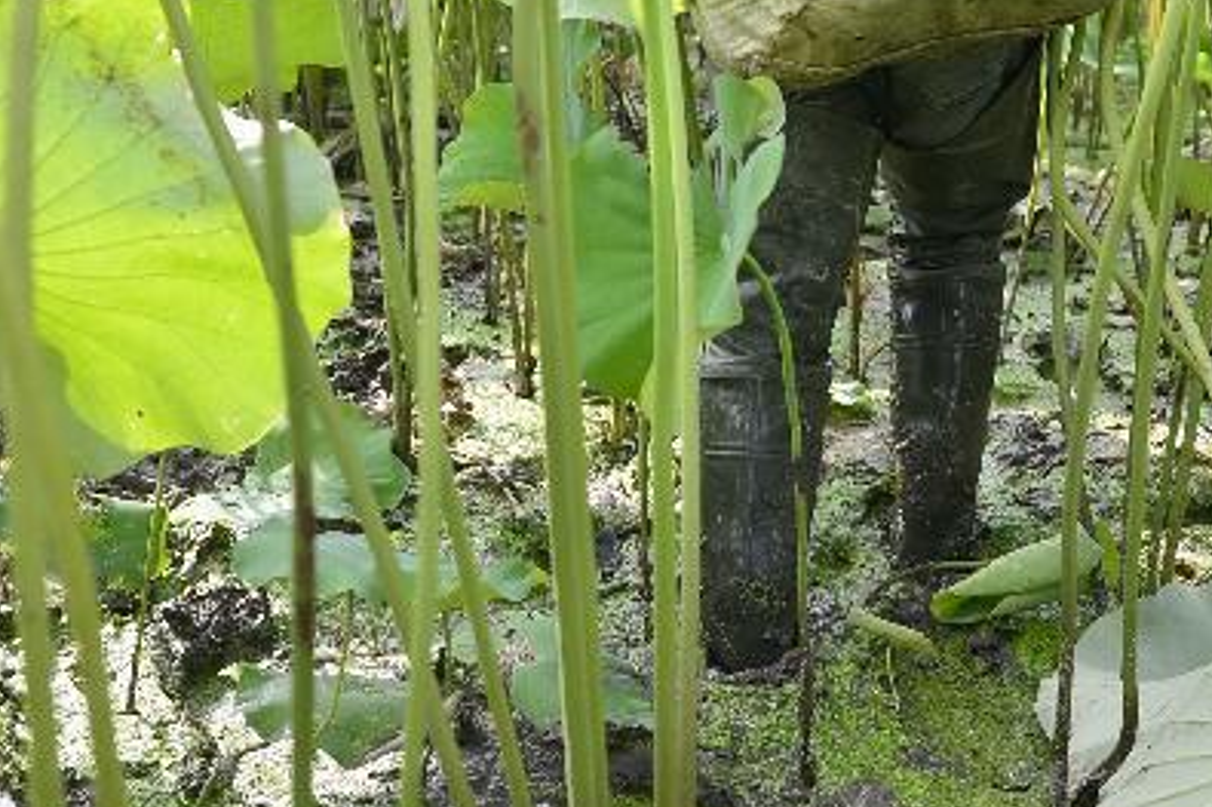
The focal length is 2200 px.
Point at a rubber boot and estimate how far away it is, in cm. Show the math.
Pixel: (943, 403)
Opposite edges: (931, 563), (952, 268)
Apparent span = √((952 − 931)² + (563 − 268)²) = 296 px
Physical span ≈ 34.3 cm
Depth = focal length × physical span ÷ apparent span = 2200 × 34.3 ÷ 296 = 254.9 cm
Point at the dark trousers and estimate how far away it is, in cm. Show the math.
Pixel: (934, 320)
Opposite edges: (731, 664), (983, 44)
Apparent span = √((983 − 731)² + (664 − 44)²) = 669 px
Physical span ≈ 71.2 cm
Depth = focal length × physical span ÷ apparent span = 2200 × 71.2 ÷ 669 = 234.1 cm
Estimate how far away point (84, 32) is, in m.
1.497
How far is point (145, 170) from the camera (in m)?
1.524
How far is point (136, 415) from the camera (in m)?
1.753
